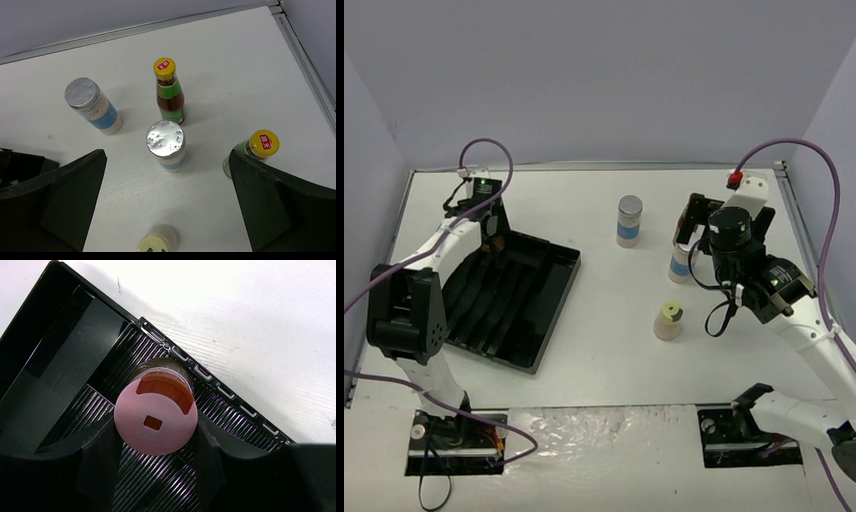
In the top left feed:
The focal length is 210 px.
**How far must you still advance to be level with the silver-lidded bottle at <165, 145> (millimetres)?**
about 93 mm

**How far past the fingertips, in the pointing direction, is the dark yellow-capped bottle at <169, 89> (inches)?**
about 7.0 in

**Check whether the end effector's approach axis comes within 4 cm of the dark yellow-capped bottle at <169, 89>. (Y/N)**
N

